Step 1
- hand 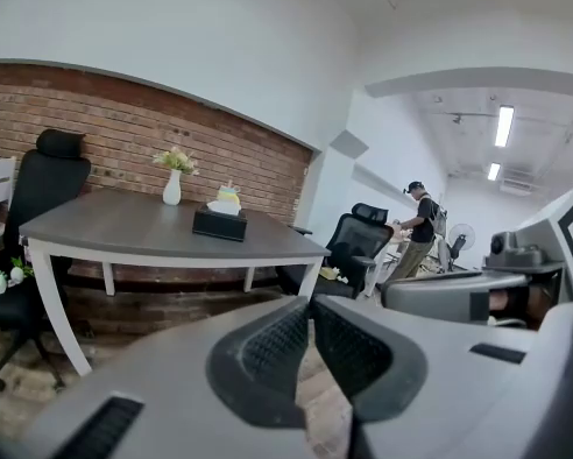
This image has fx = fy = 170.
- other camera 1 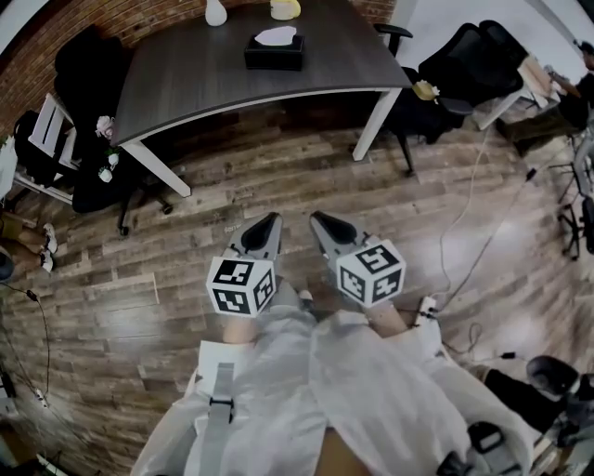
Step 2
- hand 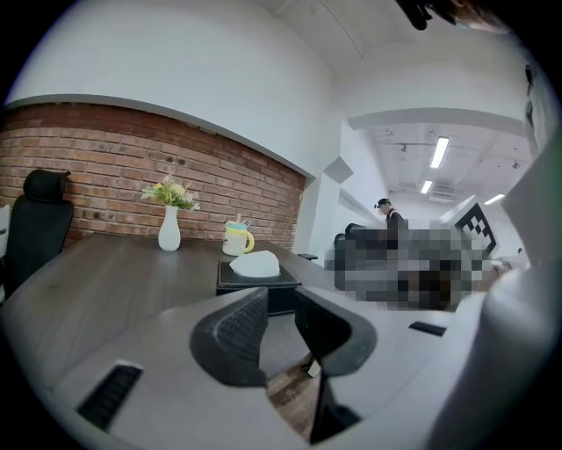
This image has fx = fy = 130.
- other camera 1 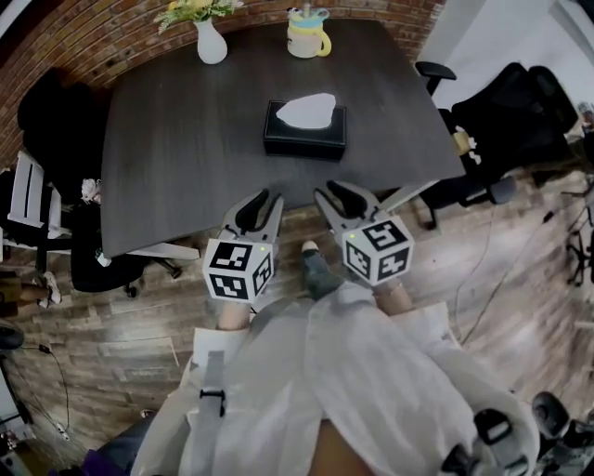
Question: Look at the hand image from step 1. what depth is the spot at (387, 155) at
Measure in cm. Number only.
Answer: 202

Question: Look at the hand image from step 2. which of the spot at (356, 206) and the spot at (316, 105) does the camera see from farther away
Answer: spot at (356, 206)

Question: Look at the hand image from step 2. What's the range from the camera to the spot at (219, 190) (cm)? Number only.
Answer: 79

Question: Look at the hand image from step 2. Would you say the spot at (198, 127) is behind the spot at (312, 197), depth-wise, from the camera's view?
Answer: nope

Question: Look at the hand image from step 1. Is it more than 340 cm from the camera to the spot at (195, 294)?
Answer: nope

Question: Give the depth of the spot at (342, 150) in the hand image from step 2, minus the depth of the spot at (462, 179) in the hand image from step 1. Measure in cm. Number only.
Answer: -271

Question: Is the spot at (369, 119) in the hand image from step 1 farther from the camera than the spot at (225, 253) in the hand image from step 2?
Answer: yep

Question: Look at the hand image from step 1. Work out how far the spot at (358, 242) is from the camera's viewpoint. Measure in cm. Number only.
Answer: 140

